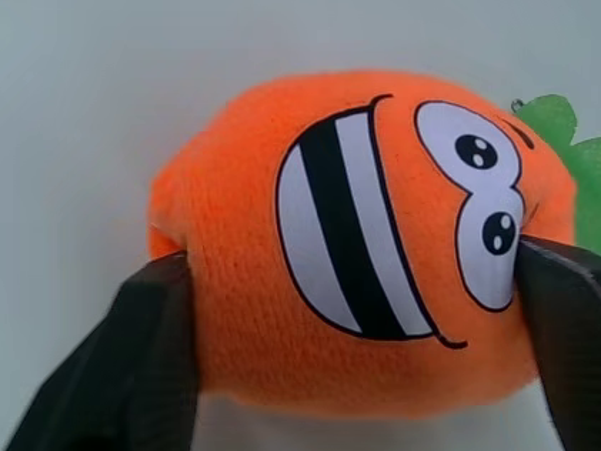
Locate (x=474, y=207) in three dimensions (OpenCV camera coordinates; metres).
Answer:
(0.028, -0.003, 0.090)

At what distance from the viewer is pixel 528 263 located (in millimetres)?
90

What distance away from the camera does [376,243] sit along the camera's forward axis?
0.085 m

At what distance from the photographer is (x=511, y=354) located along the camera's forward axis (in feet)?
0.306

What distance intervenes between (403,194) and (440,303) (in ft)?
0.058

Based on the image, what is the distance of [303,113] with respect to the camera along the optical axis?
92mm

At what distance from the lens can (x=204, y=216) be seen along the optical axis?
8.9cm

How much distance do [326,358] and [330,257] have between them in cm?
1.6

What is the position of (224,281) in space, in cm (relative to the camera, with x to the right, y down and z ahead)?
(-1.1, 0.9, 8.7)

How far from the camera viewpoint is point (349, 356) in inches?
3.42

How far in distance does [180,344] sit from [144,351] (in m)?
0.010

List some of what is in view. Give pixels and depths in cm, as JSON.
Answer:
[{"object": "carrot toy", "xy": [353, 244], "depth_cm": 8.5}]

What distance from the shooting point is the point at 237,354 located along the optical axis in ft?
0.287

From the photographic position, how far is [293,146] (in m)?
0.089
